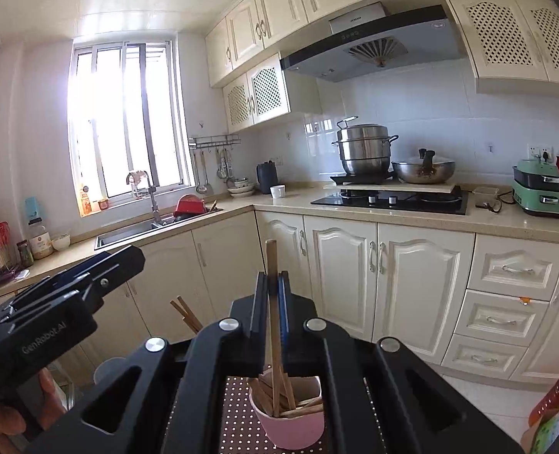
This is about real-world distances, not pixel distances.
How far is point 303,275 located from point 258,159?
1.240m

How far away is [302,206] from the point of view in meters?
1.194

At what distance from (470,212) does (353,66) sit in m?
1.001

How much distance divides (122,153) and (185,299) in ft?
3.843

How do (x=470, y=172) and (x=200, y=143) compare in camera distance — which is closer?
(x=470, y=172)

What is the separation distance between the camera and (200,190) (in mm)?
1786

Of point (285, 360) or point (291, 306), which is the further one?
point (291, 306)

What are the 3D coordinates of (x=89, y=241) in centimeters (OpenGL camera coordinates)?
(-119.9, -10.3, -114.3)

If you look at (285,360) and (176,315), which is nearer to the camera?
(285,360)

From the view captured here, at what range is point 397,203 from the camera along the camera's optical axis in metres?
0.936

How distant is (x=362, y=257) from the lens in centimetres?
99.7

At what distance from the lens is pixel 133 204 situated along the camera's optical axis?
4.773 feet

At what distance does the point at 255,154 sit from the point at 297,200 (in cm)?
95.2

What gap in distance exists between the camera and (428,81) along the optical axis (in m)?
0.939

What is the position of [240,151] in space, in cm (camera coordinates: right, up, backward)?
(-34.7, 67.0, -199.8)

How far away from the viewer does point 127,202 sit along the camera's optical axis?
4.814ft

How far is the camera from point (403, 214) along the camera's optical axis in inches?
31.85

